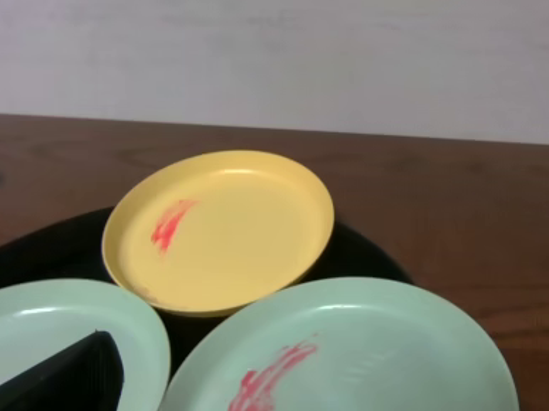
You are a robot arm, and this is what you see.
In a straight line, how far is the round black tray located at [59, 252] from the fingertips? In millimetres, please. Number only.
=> 362
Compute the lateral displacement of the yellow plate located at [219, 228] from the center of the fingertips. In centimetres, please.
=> left: 9.9
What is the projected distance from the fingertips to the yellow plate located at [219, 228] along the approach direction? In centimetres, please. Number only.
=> 27.1
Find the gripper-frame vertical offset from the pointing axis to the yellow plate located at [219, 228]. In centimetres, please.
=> down: 11.8
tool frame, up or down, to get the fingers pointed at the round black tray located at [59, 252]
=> down
